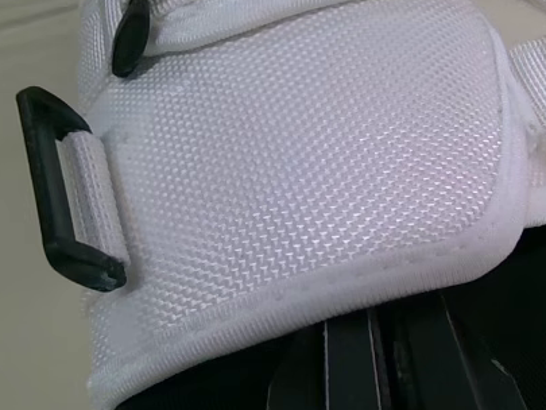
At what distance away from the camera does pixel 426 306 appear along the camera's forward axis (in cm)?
6.8

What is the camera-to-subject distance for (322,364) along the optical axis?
2.52 inches

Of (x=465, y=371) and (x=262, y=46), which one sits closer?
(x=465, y=371)

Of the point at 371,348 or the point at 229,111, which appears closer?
the point at 371,348

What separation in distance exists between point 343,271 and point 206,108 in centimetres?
4.1

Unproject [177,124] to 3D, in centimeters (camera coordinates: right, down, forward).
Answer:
(-1.6, -1.4, 9.5)

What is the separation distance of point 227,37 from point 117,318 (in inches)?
2.08

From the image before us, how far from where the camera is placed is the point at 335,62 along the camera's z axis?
0.090 meters

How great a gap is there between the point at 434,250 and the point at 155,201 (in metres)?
0.047

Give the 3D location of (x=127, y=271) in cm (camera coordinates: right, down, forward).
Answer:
(-2.4, 1.1, 8.8)

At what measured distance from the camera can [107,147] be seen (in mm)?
99

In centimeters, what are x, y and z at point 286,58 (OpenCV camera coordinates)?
(0.2, -2.5, 9.3)

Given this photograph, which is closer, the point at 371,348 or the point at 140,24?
the point at 371,348

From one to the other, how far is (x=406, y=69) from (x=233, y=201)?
1.42 inches

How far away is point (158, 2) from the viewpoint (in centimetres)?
10.2

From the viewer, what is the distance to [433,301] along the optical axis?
69 mm

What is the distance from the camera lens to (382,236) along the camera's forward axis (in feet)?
0.231

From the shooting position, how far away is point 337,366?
2.45 inches

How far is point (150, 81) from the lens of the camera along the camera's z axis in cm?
10.1
